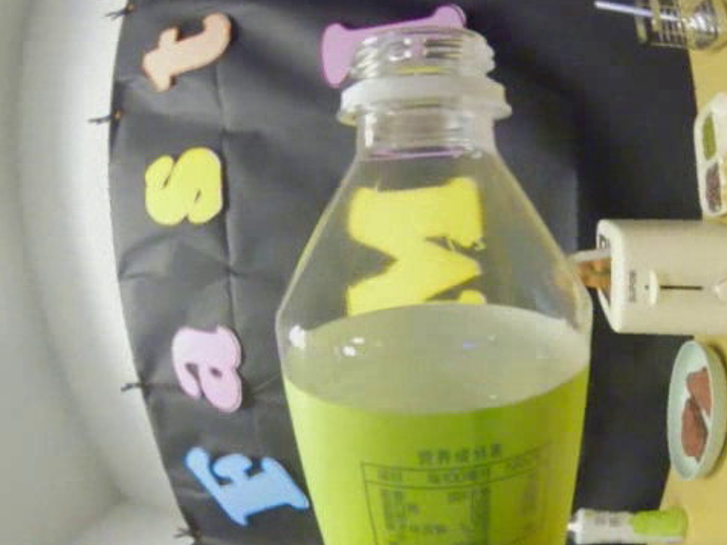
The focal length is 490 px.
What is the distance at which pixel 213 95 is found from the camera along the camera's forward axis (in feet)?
3.261

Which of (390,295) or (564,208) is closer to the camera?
(390,295)

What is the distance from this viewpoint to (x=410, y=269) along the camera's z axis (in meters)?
0.079

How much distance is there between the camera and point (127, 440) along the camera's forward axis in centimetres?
128.7

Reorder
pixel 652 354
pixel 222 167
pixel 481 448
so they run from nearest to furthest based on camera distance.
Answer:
1. pixel 481 448
2. pixel 652 354
3. pixel 222 167

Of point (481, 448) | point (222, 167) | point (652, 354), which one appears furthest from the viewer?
point (222, 167)

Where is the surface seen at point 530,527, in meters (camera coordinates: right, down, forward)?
(0.031, 0.056, 0.078)

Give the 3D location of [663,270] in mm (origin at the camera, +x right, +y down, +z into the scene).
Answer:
(339, -15, 490)

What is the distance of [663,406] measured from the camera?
70.1cm

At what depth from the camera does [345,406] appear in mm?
79

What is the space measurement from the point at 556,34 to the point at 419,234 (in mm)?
851

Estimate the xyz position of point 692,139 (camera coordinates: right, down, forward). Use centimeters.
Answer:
(51.5, -28.2, 65.1)

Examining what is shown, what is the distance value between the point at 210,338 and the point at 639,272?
91.7 centimetres

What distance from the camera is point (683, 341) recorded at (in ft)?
2.240

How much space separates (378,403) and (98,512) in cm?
174.1

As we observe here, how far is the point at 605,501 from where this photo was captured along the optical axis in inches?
29.70

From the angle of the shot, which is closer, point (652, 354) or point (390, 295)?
point (390, 295)

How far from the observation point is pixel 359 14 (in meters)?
0.842

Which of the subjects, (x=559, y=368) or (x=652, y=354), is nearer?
(x=559, y=368)

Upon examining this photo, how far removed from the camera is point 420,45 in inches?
3.39

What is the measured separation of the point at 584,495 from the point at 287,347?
93.0 cm

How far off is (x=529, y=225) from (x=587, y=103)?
780 mm

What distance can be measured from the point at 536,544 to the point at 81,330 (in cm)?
142.8
